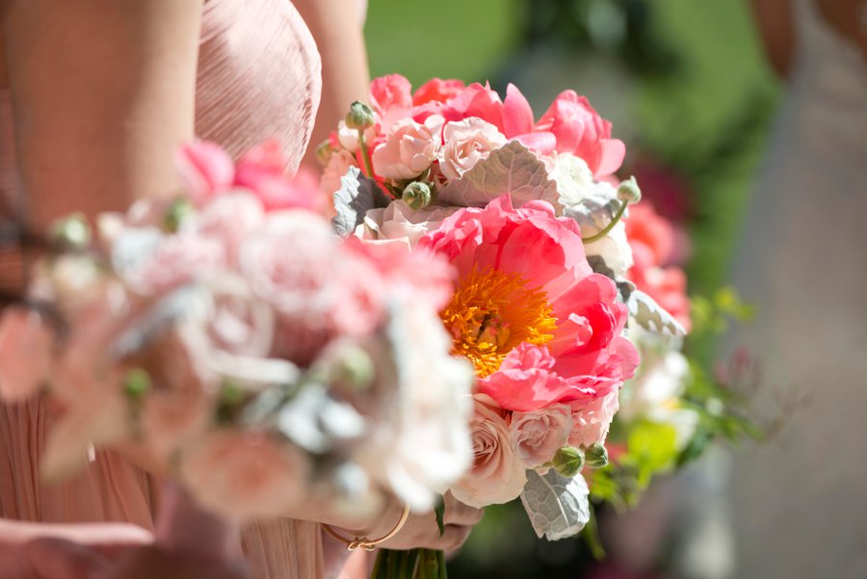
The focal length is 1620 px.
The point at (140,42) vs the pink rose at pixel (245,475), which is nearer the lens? pink rose at pixel (245,475)
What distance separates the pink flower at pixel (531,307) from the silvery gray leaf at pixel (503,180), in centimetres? 8.0
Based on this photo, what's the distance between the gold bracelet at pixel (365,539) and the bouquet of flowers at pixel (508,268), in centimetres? 20.2
